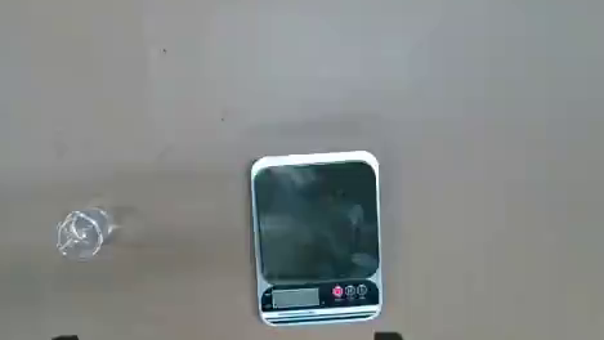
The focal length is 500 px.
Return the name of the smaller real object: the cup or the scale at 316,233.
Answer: The cup.
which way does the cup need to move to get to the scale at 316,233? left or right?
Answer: Right.
